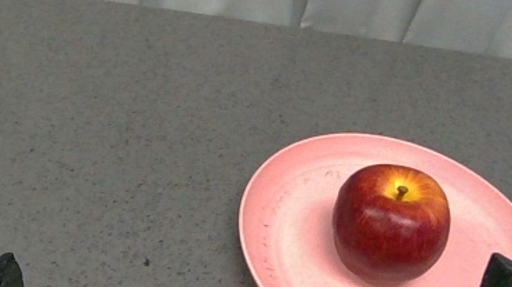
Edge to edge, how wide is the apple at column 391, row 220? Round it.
7 centimetres
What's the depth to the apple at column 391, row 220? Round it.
35 centimetres
